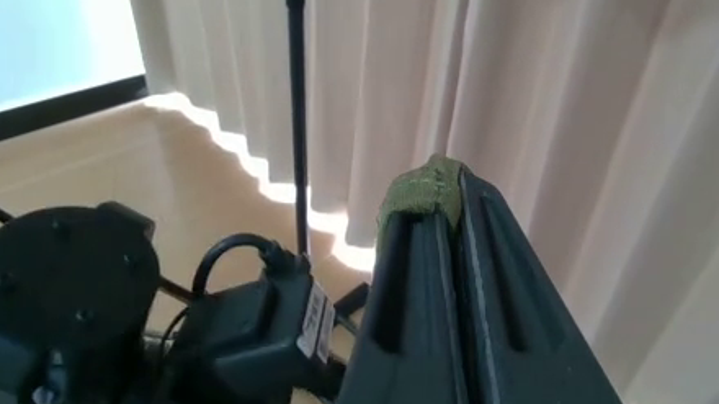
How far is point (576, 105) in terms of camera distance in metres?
0.724

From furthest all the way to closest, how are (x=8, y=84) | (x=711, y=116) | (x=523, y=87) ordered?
(x=8, y=84)
(x=523, y=87)
(x=711, y=116)

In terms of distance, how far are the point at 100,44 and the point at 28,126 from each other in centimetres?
33.9

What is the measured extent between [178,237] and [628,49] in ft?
3.516

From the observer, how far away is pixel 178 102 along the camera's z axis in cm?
158.4

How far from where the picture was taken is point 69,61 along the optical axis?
177.2 cm

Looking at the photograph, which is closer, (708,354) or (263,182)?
(708,354)

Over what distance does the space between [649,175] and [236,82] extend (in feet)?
3.104

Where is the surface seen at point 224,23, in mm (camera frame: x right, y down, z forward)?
(-298, -397, 1226)

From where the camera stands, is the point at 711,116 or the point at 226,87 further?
the point at 226,87

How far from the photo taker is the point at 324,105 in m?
1.148

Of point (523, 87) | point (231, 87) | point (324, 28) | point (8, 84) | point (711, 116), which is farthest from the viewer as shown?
point (8, 84)

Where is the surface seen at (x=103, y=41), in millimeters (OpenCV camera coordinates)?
(-822, -518, 1803)

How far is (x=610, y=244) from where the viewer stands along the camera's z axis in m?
0.843

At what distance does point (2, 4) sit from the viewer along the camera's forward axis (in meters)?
1.577

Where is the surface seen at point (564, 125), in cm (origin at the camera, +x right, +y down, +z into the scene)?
(29.9, -11.1, 75.1)

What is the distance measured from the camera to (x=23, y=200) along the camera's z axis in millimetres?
1460

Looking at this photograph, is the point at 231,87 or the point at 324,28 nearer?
the point at 324,28

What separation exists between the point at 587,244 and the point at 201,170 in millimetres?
1062

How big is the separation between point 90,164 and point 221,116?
1.334 feet

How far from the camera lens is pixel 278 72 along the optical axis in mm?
1200

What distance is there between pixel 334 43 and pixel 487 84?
1.185 feet

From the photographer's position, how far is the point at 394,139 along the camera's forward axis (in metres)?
1.029
